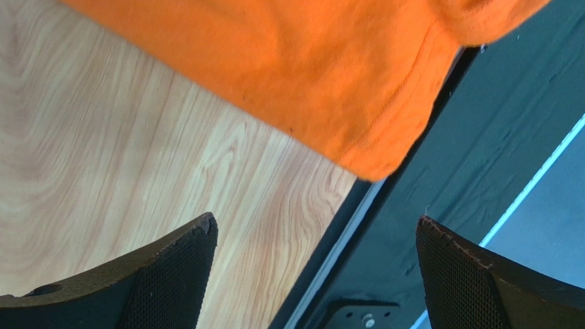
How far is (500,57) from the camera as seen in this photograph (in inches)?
7.99

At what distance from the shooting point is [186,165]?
0.616 ft

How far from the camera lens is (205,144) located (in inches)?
7.25

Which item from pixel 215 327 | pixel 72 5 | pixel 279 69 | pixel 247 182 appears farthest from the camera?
pixel 215 327

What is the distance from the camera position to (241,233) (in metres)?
0.223

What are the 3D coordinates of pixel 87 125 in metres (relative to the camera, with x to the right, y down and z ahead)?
(-0.088, -0.017, 0.164)

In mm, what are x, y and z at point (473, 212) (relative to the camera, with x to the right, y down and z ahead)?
(138, 36, 269)

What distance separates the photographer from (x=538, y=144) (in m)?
0.248

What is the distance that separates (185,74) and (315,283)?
18.2 cm

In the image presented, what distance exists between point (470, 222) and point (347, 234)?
10.4 cm

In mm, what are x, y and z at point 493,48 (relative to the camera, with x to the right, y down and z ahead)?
(112, -65, 198)

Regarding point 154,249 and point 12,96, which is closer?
point 154,249

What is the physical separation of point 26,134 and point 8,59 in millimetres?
31

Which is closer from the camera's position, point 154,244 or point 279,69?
point 154,244

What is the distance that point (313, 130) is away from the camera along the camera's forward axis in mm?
176

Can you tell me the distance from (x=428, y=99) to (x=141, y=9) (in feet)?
0.431

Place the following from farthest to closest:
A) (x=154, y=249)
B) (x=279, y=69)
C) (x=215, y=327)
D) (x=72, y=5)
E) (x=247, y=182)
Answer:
1. (x=215, y=327)
2. (x=247, y=182)
3. (x=279, y=69)
4. (x=72, y=5)
5. (x=154, y=249)

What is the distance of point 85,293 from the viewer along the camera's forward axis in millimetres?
73

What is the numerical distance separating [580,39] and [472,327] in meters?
0.208

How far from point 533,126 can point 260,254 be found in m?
0.202

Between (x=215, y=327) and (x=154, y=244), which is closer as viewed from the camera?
(x=154, y=244)

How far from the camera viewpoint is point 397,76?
16.7 centimetres

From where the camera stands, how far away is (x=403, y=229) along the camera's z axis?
26.1 centimetres
